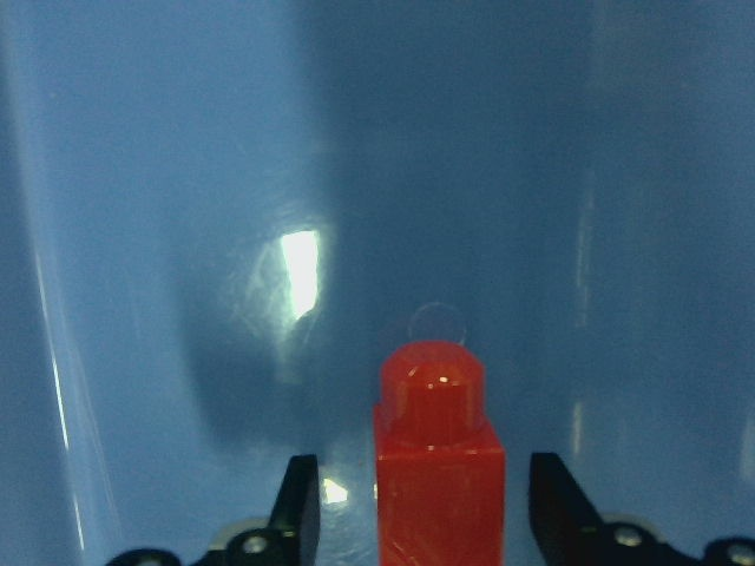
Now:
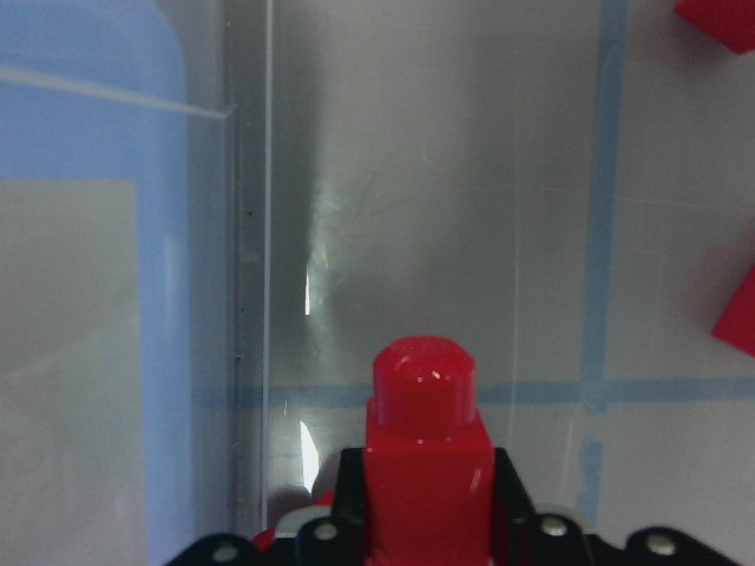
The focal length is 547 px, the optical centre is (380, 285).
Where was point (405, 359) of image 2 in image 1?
moved
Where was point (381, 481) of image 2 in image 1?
moved
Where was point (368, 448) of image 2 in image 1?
moved
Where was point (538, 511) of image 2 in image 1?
on the gripper
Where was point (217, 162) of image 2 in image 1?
out of view
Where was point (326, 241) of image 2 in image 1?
out of view
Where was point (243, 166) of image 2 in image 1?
out of view
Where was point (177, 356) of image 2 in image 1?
out of view
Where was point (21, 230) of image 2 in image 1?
out of view
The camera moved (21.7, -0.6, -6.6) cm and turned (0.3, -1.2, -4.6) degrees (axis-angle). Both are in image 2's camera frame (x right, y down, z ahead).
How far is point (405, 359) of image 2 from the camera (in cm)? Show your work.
Same point in image 1: it moved, so can't triangulate
Estimated depth ≈ 13.7 cm
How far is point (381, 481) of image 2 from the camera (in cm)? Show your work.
Same point in image 1: it moved, so can't triangulate
Estimated depth ≈ 13.1 cm
